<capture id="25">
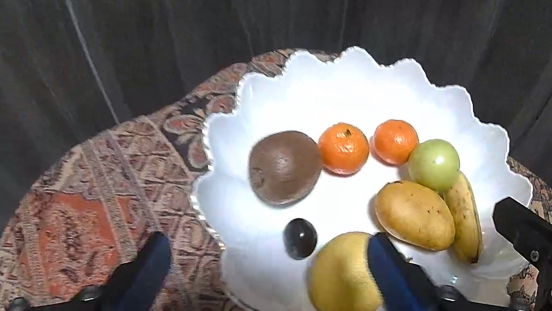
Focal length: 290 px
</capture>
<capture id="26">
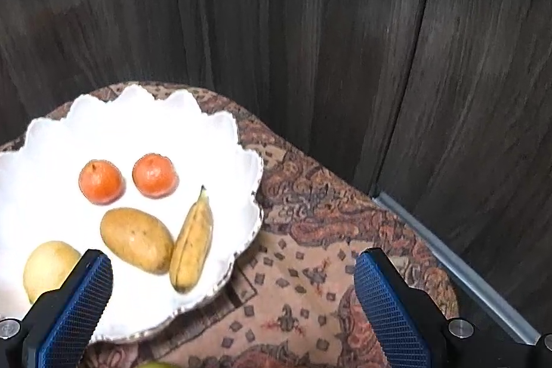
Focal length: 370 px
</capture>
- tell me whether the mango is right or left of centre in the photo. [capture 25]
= right
